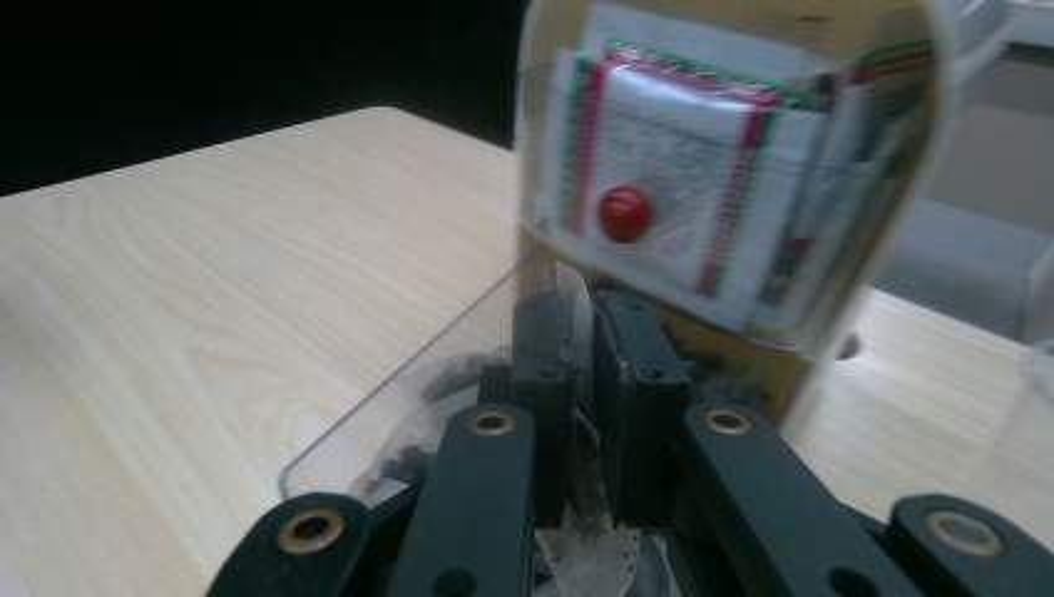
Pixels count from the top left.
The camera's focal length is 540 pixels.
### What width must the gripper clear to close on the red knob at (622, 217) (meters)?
0.016 m

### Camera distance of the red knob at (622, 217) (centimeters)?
15.9 cm

